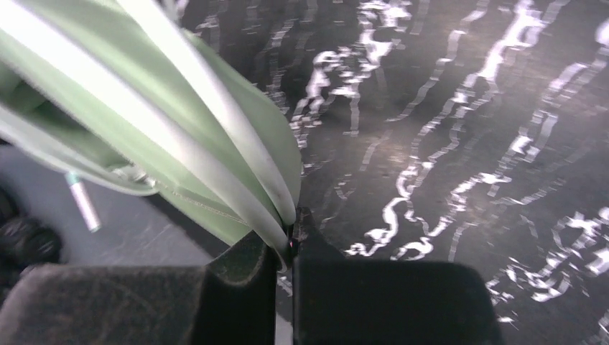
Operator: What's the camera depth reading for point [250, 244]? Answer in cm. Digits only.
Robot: 10
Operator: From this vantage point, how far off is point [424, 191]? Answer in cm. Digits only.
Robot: 32
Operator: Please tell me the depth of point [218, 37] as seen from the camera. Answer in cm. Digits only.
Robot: 36
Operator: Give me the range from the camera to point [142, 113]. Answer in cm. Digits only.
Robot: 9
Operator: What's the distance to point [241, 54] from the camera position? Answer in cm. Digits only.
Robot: 36
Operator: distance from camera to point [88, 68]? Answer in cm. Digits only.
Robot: 9
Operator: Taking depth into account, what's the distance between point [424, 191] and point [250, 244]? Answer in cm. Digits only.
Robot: 26
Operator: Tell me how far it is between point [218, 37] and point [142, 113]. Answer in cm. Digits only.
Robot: 31
